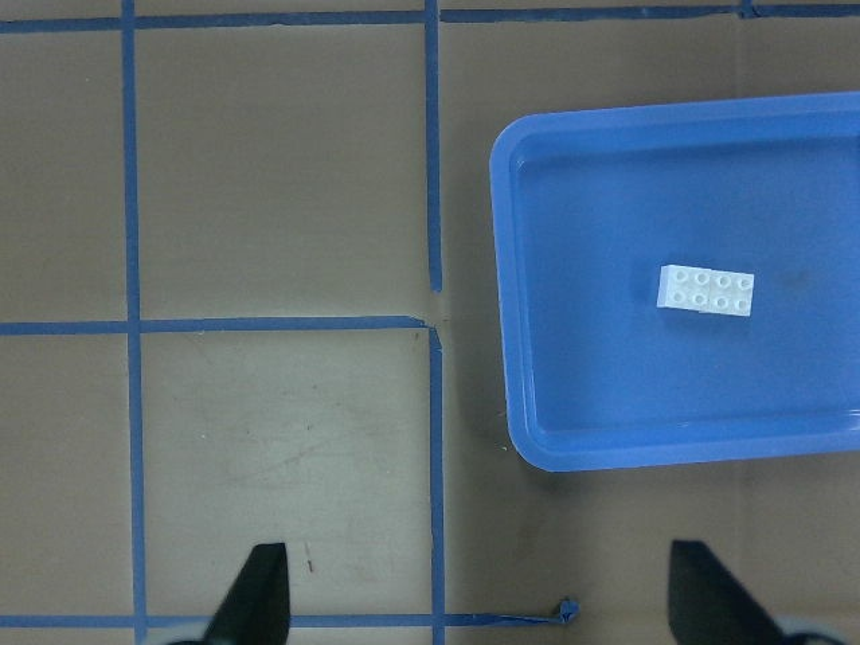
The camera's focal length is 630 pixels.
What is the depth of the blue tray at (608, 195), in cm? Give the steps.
Physical size ≈ 25.8 cm
Edge pixels: (673, 104), (698, 461)
Size in pixels = √((698 − 673)² + (461 − 104)²) = 358 px
Depth = focal length × physical size / size in pixels = 630 × 25.8 / 358 = 45.4 cm
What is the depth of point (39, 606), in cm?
50.5
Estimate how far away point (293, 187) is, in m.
0.476
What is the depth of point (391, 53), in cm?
46.4
